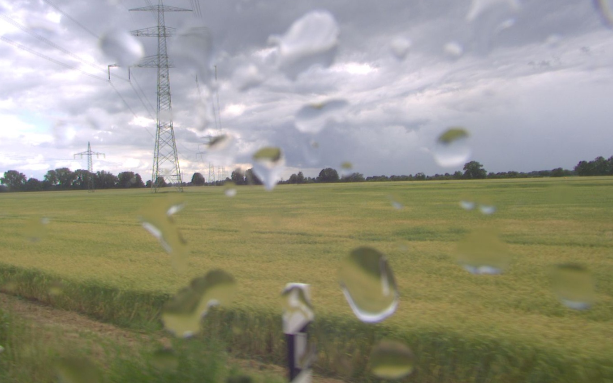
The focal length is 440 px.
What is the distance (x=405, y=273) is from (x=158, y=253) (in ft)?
26.7

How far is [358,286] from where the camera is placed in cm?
943

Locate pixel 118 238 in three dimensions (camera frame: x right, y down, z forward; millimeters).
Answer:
(-8345, 2021, 18970)

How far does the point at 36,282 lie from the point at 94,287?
2.22 meters

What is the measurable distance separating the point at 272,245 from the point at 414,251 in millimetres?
5311

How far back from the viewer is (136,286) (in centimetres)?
854

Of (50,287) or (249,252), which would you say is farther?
(249,252)

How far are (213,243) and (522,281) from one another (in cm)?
1119

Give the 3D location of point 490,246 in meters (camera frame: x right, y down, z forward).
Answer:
(6.31, 1.82, 15.61)

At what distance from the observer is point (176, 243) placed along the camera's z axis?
57.3ft

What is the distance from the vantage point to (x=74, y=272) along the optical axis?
10.2 meters

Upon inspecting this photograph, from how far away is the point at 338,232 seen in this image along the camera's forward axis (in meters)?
21.4

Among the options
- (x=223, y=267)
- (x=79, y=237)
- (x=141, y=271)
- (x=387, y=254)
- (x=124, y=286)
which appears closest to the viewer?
(x=124, y=286)

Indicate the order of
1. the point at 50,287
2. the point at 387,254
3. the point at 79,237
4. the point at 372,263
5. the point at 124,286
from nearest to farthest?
the point at 124,286 < the point at 50,287 < the point at 372,263 < the point at 387,254 < the point at 79,237

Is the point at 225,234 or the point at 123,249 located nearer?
the point at 123,249

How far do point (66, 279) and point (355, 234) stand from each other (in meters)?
13.5

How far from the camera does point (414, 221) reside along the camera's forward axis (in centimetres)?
2744

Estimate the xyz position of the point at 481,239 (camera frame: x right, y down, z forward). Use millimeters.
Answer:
(6703, 1807, 17448)

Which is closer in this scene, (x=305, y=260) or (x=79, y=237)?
(x=305, y=260)

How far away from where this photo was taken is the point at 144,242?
17658mm

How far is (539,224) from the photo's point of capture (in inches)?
935

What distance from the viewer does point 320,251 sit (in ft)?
47.2

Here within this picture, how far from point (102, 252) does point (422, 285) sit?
1075 cm
